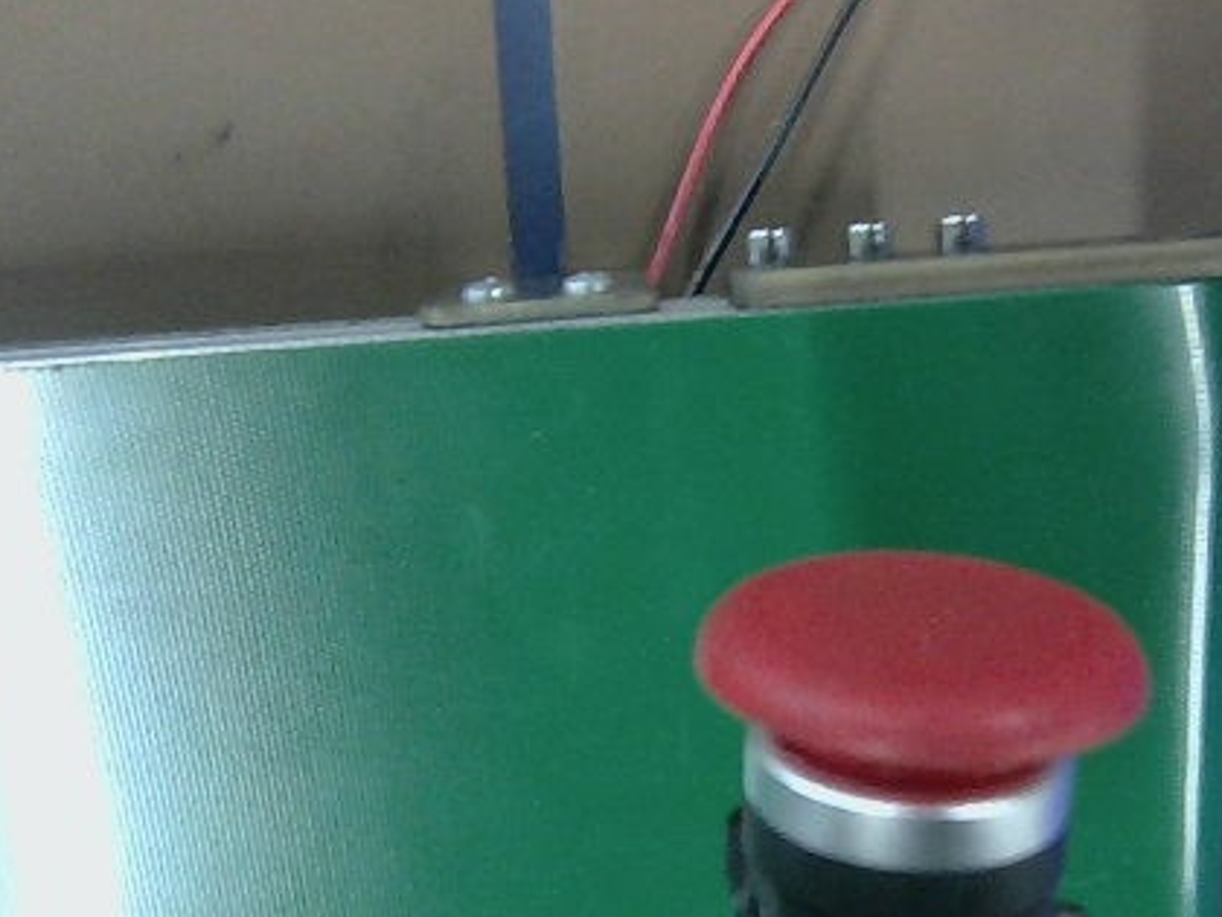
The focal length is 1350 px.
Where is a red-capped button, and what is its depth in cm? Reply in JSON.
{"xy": [900, 671], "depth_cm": 13.6}
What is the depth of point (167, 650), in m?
0.199
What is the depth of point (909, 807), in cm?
12.8
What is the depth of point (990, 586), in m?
0.154
